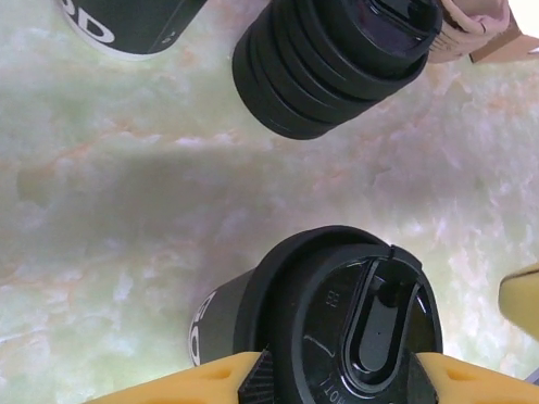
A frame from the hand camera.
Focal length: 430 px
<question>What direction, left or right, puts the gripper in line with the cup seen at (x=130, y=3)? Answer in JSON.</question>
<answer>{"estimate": "left"}</answer>
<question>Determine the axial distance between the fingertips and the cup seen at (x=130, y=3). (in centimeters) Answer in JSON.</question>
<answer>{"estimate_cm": 14}</answer>
